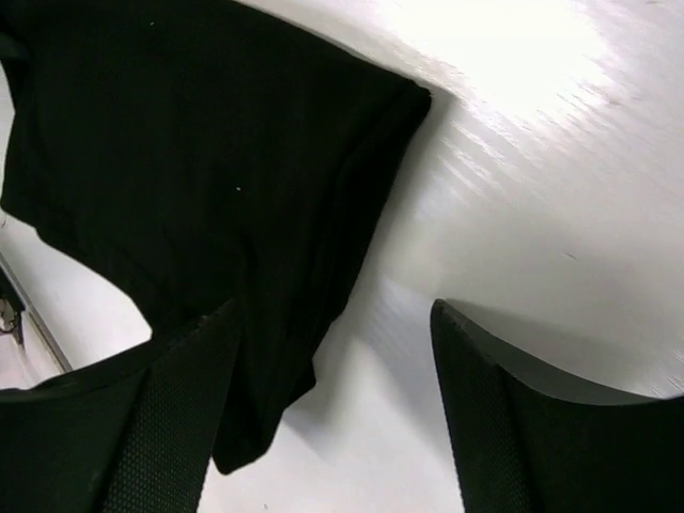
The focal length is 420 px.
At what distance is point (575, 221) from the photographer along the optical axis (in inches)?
4.47

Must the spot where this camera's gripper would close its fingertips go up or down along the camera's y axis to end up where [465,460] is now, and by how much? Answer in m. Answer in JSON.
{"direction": "down", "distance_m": 0.033}

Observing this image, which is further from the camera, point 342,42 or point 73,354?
point 73,354

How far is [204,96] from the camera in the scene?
0.18 metres

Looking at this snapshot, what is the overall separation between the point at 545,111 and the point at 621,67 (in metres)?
0.02

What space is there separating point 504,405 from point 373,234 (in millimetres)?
88

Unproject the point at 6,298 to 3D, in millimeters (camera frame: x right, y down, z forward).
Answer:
(-432, 57, 519)

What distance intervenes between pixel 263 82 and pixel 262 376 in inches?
4.82

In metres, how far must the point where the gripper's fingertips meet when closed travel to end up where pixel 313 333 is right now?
0.03

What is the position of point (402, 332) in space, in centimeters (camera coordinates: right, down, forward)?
(1.9, 3.0, 16.1)

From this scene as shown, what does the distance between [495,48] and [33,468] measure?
13.2 centimetres

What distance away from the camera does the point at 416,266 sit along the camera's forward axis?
0.488 feet

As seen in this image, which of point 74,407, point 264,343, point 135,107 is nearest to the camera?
point 74,407

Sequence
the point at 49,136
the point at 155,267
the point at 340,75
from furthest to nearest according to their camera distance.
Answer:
the point at 49,136
the point at 155,267
the point at 340,75

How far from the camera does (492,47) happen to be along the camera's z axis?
114mm

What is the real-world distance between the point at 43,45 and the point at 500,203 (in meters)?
0.31

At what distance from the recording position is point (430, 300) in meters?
0.15

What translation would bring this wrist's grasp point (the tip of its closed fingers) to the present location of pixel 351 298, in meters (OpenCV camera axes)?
(0.006, -0.001, 0.023)

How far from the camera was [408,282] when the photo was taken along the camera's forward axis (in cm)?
15.3

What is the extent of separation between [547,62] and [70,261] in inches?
15.30

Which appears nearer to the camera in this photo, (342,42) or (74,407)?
(74,407)

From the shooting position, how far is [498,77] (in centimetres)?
11.5

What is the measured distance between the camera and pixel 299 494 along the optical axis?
0.24m

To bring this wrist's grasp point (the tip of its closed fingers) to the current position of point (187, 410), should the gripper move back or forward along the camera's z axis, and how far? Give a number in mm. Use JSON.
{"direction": "back", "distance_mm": 47}

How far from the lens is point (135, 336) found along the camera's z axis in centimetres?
31.5

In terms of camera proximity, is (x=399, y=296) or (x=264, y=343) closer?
(x=399, y=296)

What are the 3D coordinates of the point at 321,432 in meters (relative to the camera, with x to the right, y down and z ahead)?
(-0.015, 0.090, 0.209)
